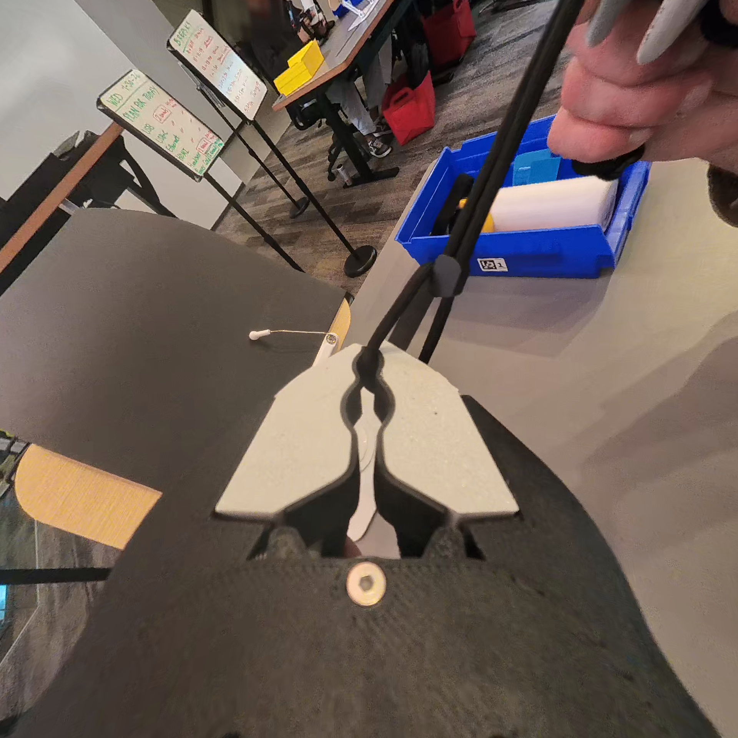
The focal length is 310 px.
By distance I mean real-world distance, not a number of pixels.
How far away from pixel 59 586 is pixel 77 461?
3.050m

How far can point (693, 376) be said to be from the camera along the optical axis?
0.311 m

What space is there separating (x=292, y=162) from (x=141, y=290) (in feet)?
13.606

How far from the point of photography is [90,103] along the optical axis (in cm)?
308.6

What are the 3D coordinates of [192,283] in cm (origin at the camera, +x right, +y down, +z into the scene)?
(-21.1, -10.2, 37.1)

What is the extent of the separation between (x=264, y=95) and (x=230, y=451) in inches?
70.49

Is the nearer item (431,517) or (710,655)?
(431,517)

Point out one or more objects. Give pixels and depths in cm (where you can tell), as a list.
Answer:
- small white-tipped wire (255, 334)
- light table (599, 399): 34.5 cm
- grey toggle (447, 275): 11.0 cm
- blue bin (519, 247): 40.7 cm
- black elastic cord (491, 159)
- dark table (140, 319): 35.6 cm

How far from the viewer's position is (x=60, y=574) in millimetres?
1265

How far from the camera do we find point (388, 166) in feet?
7.900

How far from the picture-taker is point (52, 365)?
33.7 centimetres

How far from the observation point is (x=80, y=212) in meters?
0.447

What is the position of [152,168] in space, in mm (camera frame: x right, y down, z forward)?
(-2443, -2252, 3486)

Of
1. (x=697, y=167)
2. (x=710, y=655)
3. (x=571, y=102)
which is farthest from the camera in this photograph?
(x=697, y=167)

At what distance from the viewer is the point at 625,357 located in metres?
0.350

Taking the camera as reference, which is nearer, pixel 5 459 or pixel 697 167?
pixel 697 167

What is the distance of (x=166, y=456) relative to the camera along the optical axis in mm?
313

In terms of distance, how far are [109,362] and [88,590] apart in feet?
8.708
